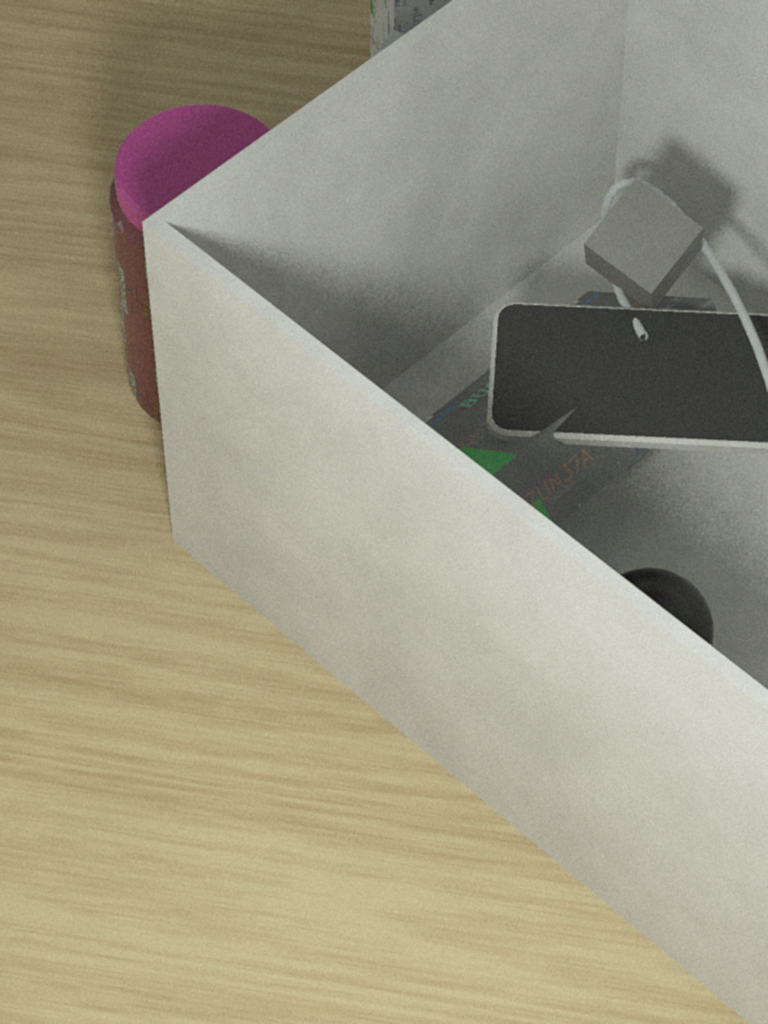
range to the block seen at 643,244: 5 feet
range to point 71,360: 5 feet
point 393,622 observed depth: 5 feet
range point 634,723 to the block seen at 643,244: 1 foot
